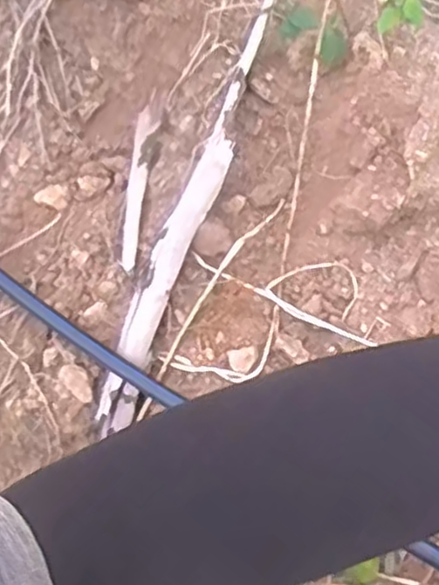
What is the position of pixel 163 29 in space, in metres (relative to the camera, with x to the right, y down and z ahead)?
(-0.083, -0.405, 1.105)

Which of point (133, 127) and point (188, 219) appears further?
point (133, 127)

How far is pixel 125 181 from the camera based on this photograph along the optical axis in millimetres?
1117

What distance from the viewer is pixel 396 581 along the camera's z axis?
871 mm

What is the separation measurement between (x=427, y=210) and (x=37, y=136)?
2.110 feet

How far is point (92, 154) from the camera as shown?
114.6cm

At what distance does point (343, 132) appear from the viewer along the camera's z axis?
3.314 ft

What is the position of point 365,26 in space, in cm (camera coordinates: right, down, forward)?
(22.7, -40.6, 106.7)

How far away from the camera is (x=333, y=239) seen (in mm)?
996

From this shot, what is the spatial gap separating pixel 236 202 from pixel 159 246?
0.441 ft

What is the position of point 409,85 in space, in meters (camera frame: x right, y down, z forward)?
(0.287, -0.309, 1.026)

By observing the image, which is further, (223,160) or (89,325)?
(89,325)

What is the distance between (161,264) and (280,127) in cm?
27.8

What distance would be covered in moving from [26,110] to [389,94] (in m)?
0.58

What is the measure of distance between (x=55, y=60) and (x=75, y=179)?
0.19 metres

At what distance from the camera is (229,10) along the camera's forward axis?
3.663ft

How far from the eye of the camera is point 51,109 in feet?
3.82

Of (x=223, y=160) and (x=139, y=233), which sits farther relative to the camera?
(x=139, y=233)

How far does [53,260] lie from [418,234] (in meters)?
0.57

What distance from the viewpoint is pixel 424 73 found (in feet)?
3.39

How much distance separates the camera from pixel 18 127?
3.838 ft
